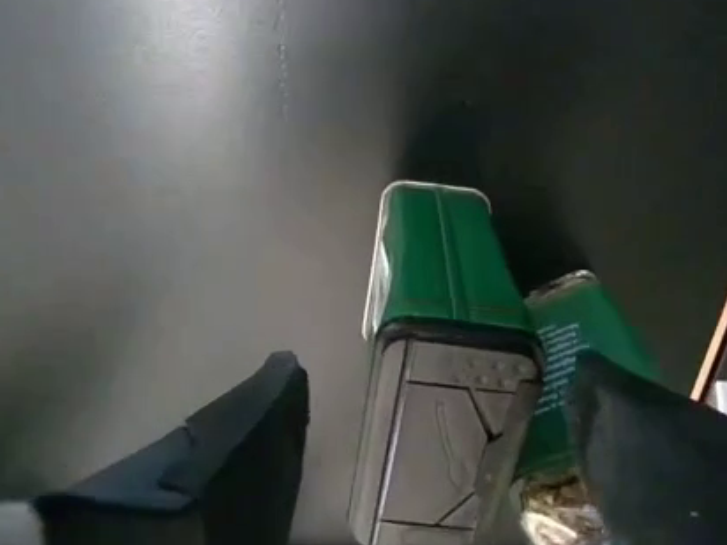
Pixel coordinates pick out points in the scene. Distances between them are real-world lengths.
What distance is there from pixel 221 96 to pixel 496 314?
10.6cm

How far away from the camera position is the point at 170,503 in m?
0.06

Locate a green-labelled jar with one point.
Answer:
(551,425)

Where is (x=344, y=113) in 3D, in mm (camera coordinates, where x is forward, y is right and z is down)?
(167, -5, -46)

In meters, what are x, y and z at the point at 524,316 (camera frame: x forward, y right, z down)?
(0.111, 0.032, 0.009)

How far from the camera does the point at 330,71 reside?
6.38 inches

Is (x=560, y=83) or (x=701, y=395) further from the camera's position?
(x=701, y=395)

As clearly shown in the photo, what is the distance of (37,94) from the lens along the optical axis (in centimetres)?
16.9

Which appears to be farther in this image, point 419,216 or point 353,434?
point 353,434

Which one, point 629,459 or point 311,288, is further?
point 311,288

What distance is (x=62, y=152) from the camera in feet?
0.58

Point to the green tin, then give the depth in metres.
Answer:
(434, 374), 0.104 metres

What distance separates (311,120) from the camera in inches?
6.66

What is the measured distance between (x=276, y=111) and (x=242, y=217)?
0.120 feet

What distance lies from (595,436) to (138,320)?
6.55 inches

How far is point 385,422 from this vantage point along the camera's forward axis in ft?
0.36

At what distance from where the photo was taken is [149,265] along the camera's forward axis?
0.20 m

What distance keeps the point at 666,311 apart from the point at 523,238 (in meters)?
0.06

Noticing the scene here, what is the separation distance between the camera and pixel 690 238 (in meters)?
0.18
